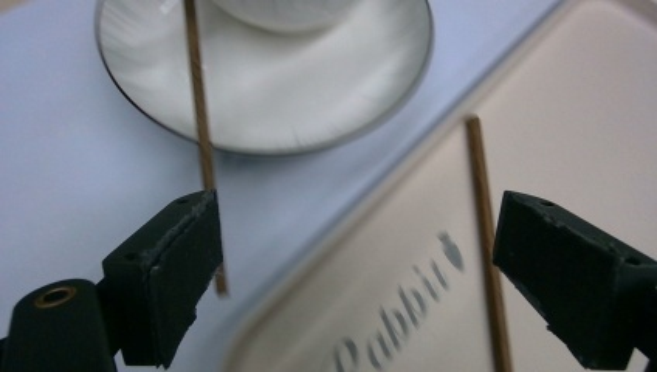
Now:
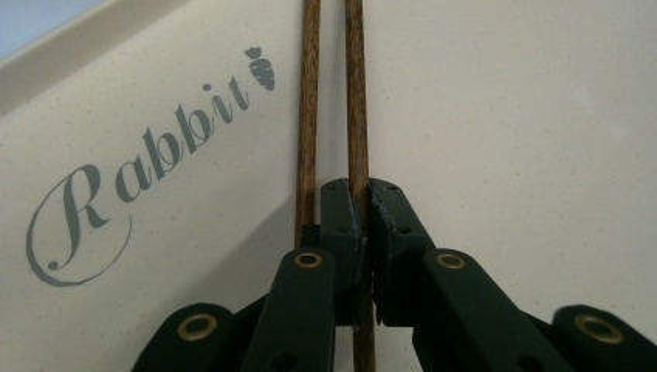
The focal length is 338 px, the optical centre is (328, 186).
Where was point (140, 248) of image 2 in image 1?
out of view
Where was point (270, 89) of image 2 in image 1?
[461, 270]
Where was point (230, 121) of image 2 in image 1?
[438, 301]
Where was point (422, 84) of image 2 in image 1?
hidden
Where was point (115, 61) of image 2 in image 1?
[350, 249]
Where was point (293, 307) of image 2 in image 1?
on the gripper
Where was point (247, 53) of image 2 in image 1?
[440, 238]
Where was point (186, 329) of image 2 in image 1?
on the gripper
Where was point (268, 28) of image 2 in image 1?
[452, 215]
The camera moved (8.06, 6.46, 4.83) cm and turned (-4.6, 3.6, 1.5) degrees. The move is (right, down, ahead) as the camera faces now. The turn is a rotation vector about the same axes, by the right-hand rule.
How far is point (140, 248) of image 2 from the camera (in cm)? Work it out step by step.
In image 1: out of view, so can't triangulate
Depth ~ 10.7 cm
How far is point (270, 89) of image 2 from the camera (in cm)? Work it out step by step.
In image 1: (461, 270)
Lens distortion: small
With the camera's turn undone = (461, 270) rotated by (4.6, -3.6, -1.5) degrees = (437, 237)
Parallax in x = 437 - 270 = 167 px
Pixels from centre = 437 - 328 = 109 px
Depth = (focal length * move right - pixels from centre * move ahead) / parallax = (338 * 8.06 - 109 * 4.83) / 167 = (2724.28 - 526.47) / 167 = 2197.81 / 167 = 13.2 cm
